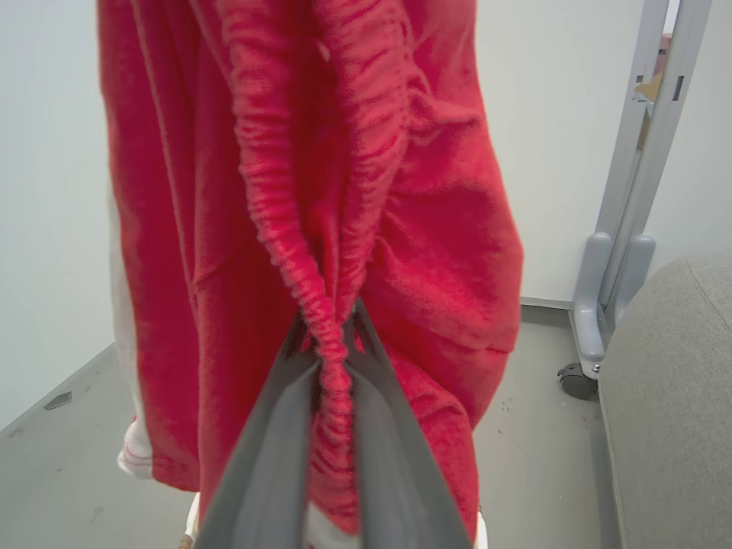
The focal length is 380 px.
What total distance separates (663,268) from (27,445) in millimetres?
1171

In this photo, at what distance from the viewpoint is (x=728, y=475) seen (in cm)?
27.8

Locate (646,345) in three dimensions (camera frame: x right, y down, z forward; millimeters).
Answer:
(323, 83, 452)

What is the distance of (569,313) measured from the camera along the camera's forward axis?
0.83m

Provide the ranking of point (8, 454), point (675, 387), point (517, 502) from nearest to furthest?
point (675, 387), point (517, 502), point (8, 454)

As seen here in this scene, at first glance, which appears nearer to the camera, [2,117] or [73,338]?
[2,117]

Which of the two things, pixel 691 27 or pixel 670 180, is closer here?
pixel 691 27

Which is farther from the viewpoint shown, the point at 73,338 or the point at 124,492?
the point at 73,338

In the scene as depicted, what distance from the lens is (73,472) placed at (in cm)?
61.1

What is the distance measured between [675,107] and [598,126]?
0.10 m

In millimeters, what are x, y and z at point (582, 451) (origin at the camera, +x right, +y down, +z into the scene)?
(356, 293, 624)

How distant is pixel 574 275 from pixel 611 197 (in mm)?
165

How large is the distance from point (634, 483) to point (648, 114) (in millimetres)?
568

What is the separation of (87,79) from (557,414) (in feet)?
3.65

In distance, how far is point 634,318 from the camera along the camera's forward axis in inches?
20.22

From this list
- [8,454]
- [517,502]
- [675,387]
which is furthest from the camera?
[8,454]

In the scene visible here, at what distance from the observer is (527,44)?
0.66 meters

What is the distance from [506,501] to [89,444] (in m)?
0.79

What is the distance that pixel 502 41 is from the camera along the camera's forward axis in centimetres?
66.5

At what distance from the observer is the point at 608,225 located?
0.75m

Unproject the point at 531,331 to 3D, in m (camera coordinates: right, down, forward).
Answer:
(0.381, 0.133, 0.898)

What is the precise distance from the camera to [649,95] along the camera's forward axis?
2.111ft

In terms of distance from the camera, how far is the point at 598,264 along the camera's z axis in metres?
0.77
